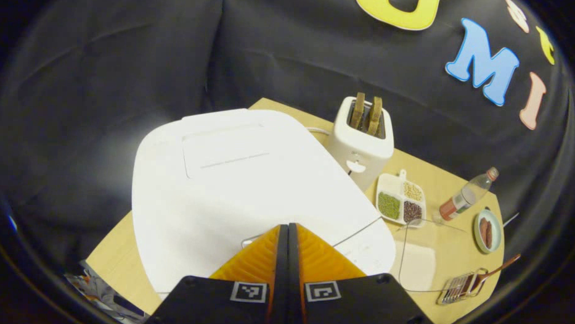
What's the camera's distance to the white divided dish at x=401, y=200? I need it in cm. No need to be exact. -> 49 cm
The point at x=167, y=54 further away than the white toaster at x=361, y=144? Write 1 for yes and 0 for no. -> 1
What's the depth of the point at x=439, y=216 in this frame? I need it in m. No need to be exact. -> 0.44 m
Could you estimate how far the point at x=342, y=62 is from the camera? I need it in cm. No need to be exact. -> 62 cm
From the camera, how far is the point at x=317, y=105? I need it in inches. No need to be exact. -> 31 in
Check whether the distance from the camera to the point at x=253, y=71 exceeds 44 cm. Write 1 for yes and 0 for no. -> 1
